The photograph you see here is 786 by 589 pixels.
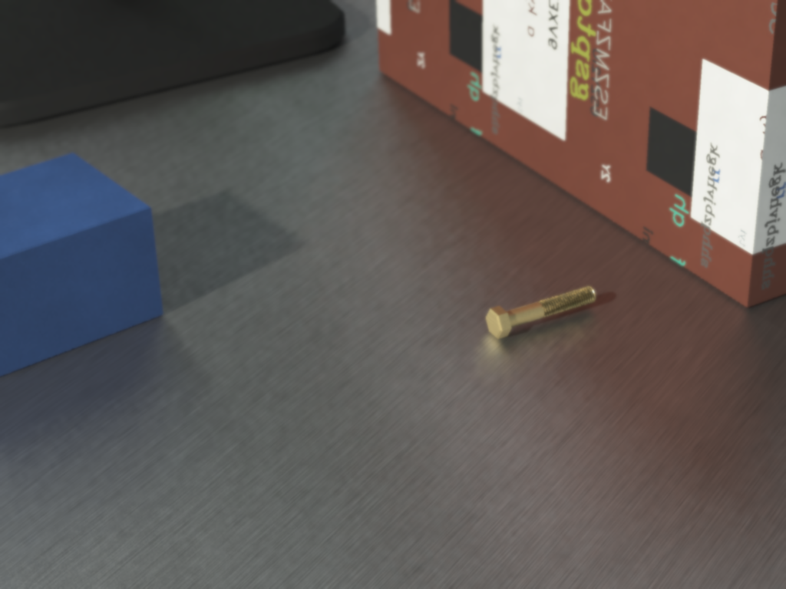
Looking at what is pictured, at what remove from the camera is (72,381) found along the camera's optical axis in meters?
0.451

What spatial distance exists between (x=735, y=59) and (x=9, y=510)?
22.6 cm

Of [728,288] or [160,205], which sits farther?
[160,205]

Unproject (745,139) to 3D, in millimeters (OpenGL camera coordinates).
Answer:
(98, 43, -454)

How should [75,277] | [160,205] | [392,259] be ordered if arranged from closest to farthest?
1. [75,277]
2. [392,259]
3. [160,205]

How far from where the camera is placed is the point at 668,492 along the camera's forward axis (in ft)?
1.316

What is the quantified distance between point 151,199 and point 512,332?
145 millimetres

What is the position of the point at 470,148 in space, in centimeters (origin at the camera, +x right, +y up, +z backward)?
(2.7, 5.1, -57.2)

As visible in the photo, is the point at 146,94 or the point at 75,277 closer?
the point at 75,277

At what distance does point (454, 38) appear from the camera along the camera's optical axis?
0.577m

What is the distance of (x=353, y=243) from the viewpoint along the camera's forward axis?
1.689 feet

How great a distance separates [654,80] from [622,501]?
0.142 meters

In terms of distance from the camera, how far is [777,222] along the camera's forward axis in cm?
46.5

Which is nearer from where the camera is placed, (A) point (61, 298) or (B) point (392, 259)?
(A) point (61, 298)

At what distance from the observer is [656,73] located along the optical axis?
0.480 m

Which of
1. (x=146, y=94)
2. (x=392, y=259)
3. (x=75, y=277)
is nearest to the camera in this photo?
(x=75, y=277)

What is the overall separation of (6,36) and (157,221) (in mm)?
161

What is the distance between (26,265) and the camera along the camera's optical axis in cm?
44.4

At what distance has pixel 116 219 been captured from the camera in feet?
1.497

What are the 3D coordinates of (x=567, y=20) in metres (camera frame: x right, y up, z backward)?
(0.055, 0.086, -0.512)

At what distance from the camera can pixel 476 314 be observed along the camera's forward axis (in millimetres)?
476

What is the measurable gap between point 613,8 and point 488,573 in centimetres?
19.2

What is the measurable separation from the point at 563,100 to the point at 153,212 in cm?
13.8
